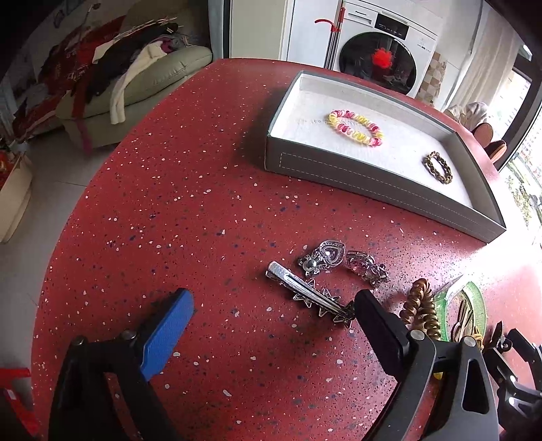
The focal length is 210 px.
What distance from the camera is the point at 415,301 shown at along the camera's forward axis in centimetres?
10.2

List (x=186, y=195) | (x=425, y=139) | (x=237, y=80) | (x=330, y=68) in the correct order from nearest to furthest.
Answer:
(x=186, y=195) < (x=425, y=139) < (x=237, y=80) < (x=330, y=68)

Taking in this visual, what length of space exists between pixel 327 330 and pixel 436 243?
0.132 metres

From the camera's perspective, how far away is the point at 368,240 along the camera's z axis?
0.144 meters

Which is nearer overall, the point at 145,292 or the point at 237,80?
the point at 145,292

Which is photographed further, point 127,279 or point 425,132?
point 425,132

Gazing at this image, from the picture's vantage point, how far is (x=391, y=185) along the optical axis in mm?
143

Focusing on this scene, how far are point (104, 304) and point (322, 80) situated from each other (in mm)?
367

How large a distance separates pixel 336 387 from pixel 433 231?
0.157 m

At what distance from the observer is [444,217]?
0.151m

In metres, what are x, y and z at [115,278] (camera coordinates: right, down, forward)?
(-0.114, 0.033, 0.117)

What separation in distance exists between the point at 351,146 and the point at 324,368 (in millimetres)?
198

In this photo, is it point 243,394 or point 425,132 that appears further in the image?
point 425,132

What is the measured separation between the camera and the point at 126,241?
13.2cm

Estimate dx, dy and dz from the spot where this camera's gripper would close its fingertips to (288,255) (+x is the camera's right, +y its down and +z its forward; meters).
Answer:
(0.010, -0.019, 0.004)

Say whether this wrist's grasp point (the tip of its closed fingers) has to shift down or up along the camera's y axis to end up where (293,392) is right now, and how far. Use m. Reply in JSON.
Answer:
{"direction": "down", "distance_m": 0.056}

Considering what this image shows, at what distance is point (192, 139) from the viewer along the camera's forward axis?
0.191 meters

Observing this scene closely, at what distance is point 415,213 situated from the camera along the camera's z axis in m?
0.161

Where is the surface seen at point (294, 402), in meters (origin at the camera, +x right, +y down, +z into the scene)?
(0.012, 0.096, 0.088)

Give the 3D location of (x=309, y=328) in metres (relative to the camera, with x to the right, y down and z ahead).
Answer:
(0.021, 0.057, 0.112)

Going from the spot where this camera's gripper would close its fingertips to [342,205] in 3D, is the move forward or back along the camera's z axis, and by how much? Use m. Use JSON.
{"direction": "forward", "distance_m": 0.028}

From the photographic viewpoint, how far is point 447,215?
0.147 meters

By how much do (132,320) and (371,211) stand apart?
0.638ft

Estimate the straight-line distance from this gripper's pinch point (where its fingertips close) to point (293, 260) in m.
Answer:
0.021

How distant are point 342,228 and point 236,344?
10.7 centimetres

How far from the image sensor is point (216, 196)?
155 millimetres

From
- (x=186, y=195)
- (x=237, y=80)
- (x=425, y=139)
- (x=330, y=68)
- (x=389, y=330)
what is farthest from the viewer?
(x=330, y=68)
